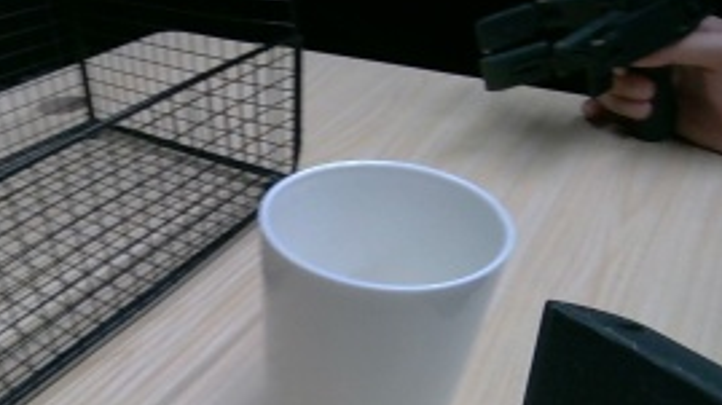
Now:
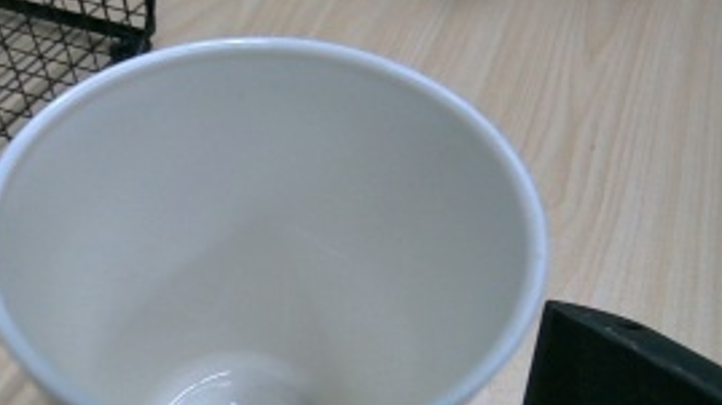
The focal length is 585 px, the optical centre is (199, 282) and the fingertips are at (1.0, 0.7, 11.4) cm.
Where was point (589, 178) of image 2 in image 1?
[615, 296]
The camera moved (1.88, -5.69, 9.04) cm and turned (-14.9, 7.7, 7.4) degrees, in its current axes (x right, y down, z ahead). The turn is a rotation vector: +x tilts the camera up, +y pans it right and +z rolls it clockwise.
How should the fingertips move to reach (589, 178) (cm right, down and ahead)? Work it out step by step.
Match in image 1: (615, 296)
Lens distortion: small
With the camera's turn undone = (615, 296) rotated by (14.9, -7.7, -7.4) degrees = (508, 99)
Parallax in x = 508 - 589 = -81 px
Pixels from centre = 508 - 199 = 309 px
Depth = (focal length · move right - pixels from centre · move ahead) / parallax = (585 · 1.88 - 309 · 9.04) / (-81) = (1099.8 - 2793.36) / (-81) = -1693.56 / (-81) = 20.9 cm
Right of the camera ≈ 14.1 cm
Down from the camera ≈ -3.8 cm
From the fingertips = (right, down, depth) - fingertips = (14.1, -3.8, 20.9) - (1.0, 0.7, 11.4) = (13.1, -4.5, 9.5) cm
Is that point where the fingertips would close? no
